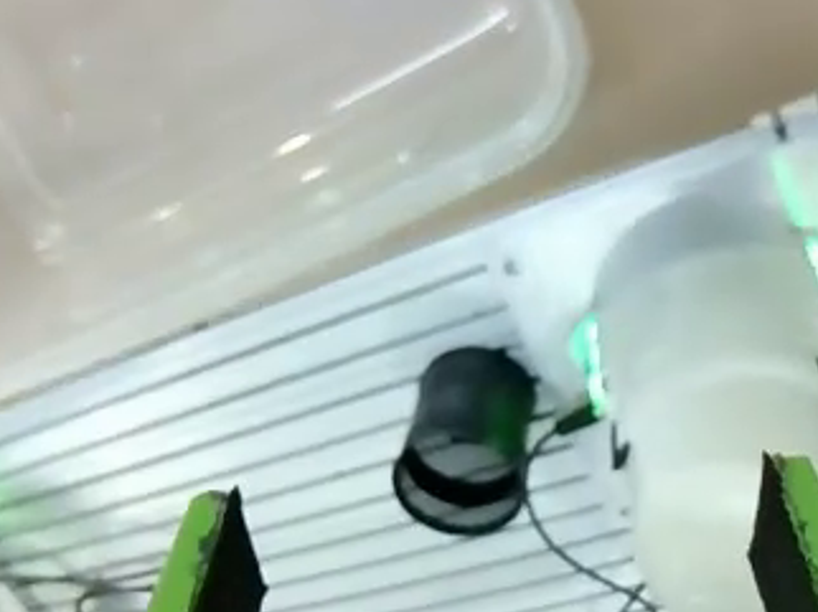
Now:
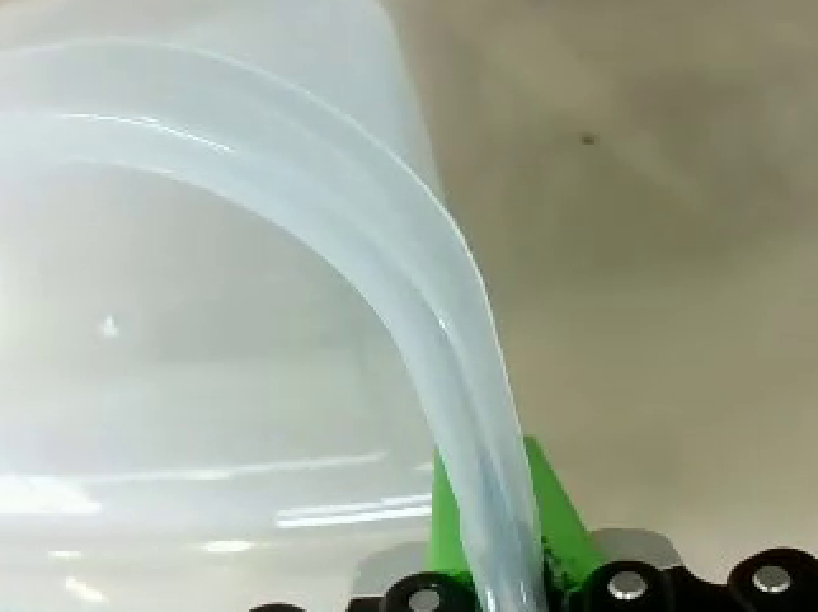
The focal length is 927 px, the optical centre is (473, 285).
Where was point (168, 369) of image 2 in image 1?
out of view
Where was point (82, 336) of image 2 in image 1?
out of view
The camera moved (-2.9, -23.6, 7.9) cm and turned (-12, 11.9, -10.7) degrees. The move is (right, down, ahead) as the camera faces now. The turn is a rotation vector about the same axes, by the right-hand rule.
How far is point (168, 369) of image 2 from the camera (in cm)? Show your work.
In image 1: out of view, so can't triangulate
Depth by eye ≈ 21.6 cm
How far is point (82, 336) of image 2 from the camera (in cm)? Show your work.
In image 1: out of view, so can't triangulate
Depth by eye ≈ 21.0 cm
